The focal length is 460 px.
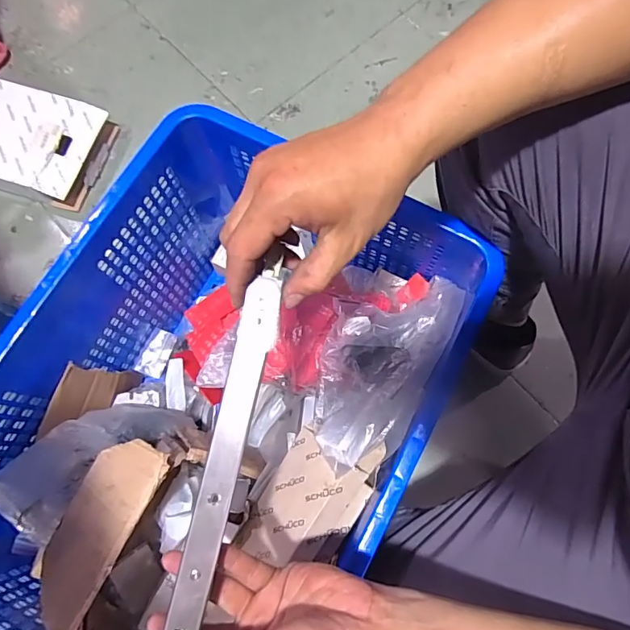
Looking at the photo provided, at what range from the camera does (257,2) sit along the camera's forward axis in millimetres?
1008

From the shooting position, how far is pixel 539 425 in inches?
28.27

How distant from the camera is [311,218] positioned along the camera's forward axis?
27.6cm

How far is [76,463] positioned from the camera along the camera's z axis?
53.1cm

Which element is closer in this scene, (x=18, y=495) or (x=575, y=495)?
(x=575, y=495)

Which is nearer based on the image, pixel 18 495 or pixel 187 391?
pixel 18 495

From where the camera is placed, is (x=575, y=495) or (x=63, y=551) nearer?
(x=575, y=495)

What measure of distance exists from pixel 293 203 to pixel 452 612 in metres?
0.293

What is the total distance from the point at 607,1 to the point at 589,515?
1.194 ft

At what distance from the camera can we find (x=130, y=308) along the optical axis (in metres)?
0.630

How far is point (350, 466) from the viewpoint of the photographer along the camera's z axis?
0.419 m

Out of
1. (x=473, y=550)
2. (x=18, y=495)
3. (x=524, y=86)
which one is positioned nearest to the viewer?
(x=524, y=86)

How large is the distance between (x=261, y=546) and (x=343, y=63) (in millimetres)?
911

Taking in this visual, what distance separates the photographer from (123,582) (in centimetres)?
49.4

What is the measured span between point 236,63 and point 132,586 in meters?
0.937

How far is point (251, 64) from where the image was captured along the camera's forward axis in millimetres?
959

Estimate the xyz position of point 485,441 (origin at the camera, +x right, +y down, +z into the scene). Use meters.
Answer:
(0.274, 0.205, 0.720)

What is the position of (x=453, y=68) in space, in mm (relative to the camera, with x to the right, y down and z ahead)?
(83, -146, 276)

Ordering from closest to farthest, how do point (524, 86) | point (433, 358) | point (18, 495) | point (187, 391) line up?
point (524, 86)
point (433, 358)
point (18, 495)
point (187, 391)

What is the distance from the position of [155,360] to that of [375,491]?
401mm

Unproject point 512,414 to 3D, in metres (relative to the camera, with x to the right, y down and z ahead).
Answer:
(0.323, 0.163, 0.731)

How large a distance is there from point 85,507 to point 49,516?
113mm

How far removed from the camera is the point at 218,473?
30.3cm
